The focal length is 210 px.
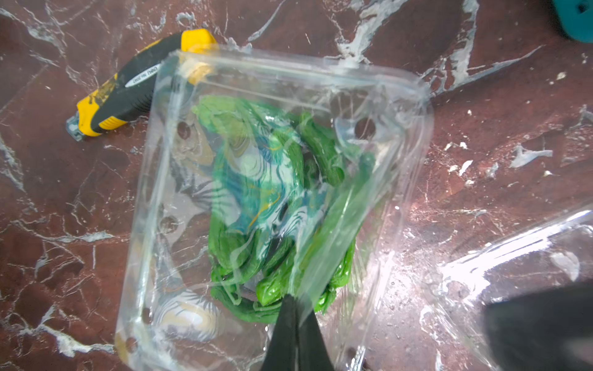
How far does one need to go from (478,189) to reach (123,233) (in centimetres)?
29.5

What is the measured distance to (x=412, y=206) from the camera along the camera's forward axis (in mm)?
154

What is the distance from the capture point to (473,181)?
147 mm

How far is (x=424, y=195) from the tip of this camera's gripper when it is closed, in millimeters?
118

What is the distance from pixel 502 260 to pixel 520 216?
32mm

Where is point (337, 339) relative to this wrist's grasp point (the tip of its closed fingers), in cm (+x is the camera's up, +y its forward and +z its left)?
(-6.7, 7.3, -3.4)

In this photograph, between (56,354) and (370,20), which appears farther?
(56,354)

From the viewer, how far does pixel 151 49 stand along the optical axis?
0.153 meters

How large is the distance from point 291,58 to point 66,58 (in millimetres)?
208

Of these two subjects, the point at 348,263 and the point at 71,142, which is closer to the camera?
the point at 348,263

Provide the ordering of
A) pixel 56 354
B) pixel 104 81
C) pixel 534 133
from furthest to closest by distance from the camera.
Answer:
pixel 56 354
pixel 104 81
pixel 534 133

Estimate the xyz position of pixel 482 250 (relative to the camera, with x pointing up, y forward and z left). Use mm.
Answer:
(-44, 149, -134)

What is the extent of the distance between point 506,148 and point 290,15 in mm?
179

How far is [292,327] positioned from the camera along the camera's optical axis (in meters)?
0.073

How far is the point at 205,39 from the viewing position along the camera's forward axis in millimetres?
147

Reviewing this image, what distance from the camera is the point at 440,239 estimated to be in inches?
6.02

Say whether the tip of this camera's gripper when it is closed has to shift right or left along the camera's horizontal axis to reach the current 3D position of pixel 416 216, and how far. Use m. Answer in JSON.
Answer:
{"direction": "right", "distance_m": 0.090}

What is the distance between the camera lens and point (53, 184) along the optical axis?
0.653 feet

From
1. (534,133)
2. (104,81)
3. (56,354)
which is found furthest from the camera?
(56,354)

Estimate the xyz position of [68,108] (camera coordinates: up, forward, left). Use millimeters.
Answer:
(66, 191, 210)

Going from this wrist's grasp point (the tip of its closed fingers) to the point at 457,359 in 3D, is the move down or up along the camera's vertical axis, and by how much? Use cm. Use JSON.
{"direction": "down", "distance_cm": 7.3}

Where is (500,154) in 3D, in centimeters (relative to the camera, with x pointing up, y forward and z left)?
(2.0, 14.4, -14.2)

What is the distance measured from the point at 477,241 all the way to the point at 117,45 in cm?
32.5

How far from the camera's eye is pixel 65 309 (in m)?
0.206

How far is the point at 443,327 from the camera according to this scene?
0.513ft

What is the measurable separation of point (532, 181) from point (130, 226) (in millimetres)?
320
